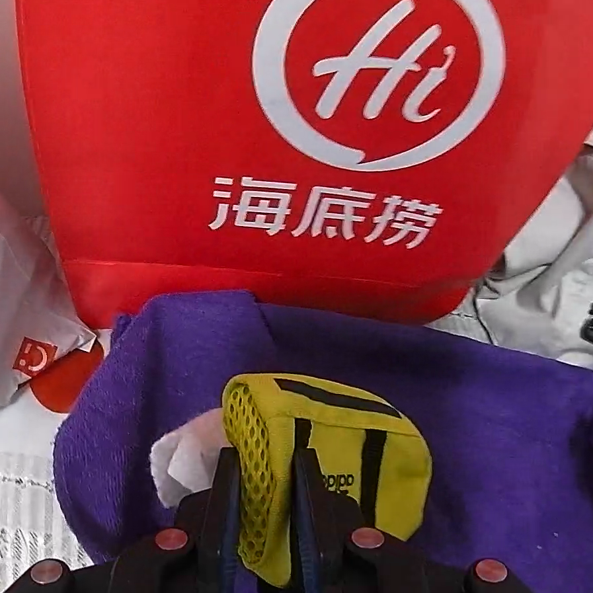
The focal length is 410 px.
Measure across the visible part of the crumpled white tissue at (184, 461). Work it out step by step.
True span ~ 2.6 cm
Edges: (154, 480), (226, 438)
Apparent span = sqrt((226 - 154)**2 + (480 - 438)**2) = 83 px
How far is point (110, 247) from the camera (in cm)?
15.8
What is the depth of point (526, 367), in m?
0.220
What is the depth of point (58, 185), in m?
0.126
